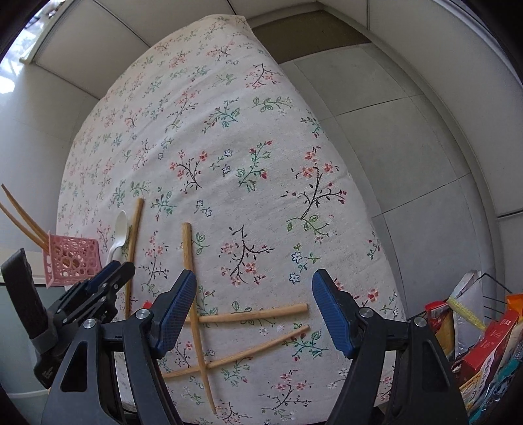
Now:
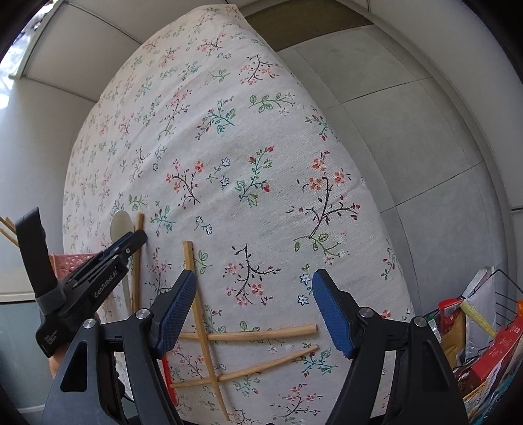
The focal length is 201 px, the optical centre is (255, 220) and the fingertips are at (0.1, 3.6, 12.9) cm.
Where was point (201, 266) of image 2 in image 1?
[198, 247]
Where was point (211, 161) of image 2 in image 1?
[215, 152]
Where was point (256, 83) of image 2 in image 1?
[260, 87]
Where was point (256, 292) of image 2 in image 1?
[249, 271]
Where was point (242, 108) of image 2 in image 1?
[245, 107]
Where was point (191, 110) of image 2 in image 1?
[198, 107]
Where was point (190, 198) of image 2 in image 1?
[192, 184]
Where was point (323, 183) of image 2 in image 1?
[314, 171]
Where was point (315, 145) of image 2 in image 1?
[308, 141]
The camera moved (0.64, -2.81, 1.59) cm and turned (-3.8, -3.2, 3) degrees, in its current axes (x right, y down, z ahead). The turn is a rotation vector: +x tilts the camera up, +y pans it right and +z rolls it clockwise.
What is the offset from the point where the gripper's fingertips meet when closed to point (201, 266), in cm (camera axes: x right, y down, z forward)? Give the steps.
Same point in image 1: (198, 247)
Lens distortion: small
With the camera's turn undone = (198, 247) rotated by (3.8, 3.2, -3) degrees = (211, 236)
Disparity in y = 236 − 266 = -30 px
Pixels from centre = 236 − 220 = 16 px
Depth = (focal length × move down − pixels from centre × move ahead) / disparity = (201 × (-2.81) − 16 × 1.59) / (-30) = (-564.81 − 25.44) / (-30) = -590.25 / (-30) = 19.7 cm
Right of the camera ≈ -5.5 cm
Down from the camera ≈ 4.6 cm
From the fingertips = (right, down, depth) − fingertips = (-5.5, 4.6, 19.7) − (0.1, 3.6, 12.9) = (-5.6, 1.0, 6.8) cm
Between the fingers? no
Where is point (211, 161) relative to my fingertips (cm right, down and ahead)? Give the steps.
Same point in image 1: (215, 152)
Lens distortion: too large to triangulate
Depth ≈ 18.7 cm
Right of the camera ≈ -4.2 cm
Down from the camera ≈ -5.7 cm
From the fingertips = (right, down, depth) − fingertips = (-4.2, -5.7, 18.7) − (0.1, 3.6, 12.9) = (-4.3, -9.3, 5.8) cm
Between the fingers? no
